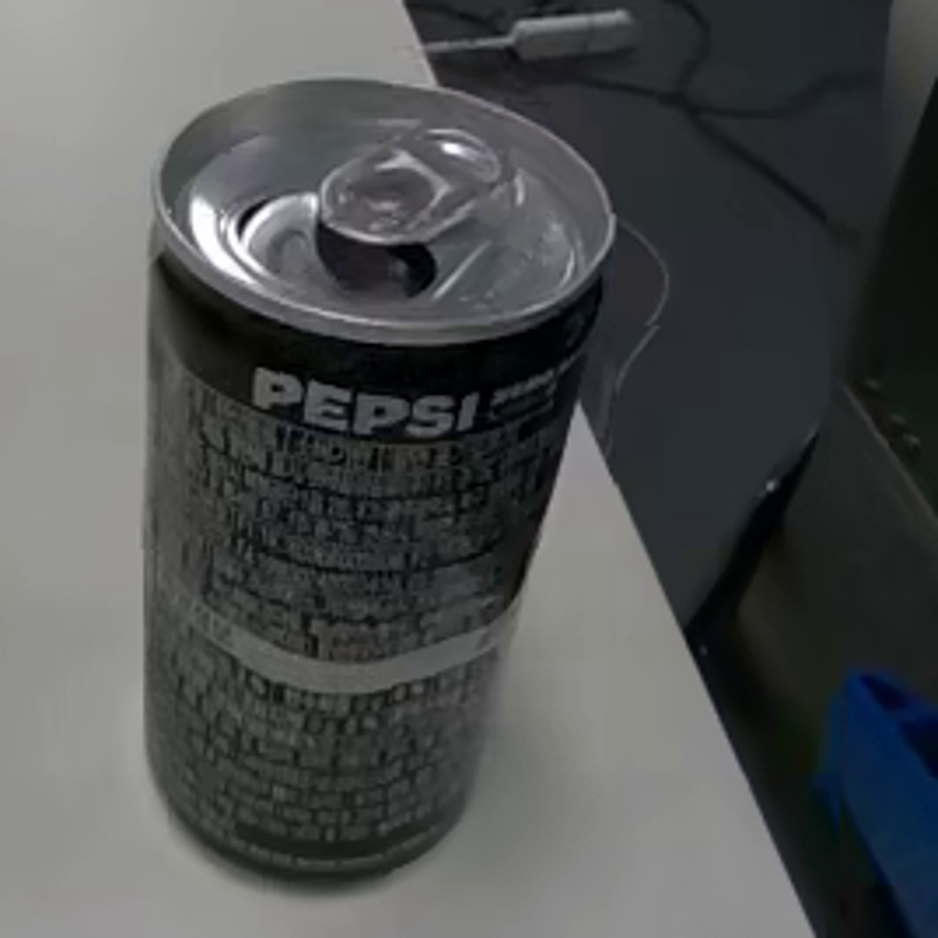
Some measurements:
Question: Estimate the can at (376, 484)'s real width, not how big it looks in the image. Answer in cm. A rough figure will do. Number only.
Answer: 5

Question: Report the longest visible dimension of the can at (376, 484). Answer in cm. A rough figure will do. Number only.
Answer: 11

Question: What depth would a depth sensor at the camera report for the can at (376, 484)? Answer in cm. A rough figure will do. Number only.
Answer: 15

